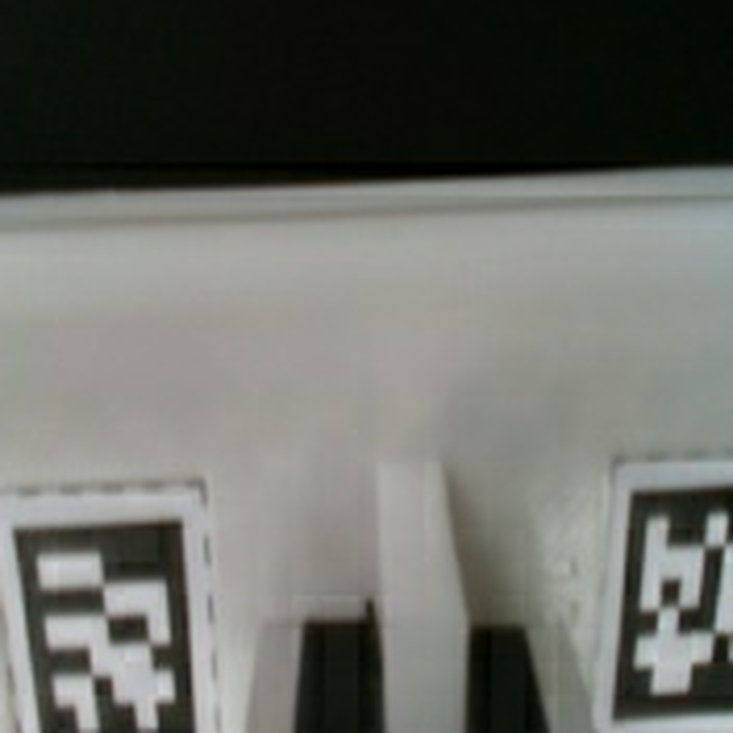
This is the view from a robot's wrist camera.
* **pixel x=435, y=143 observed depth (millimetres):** 109
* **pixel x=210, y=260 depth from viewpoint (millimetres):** 100
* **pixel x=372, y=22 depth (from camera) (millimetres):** 105
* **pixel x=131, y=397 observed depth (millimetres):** 104
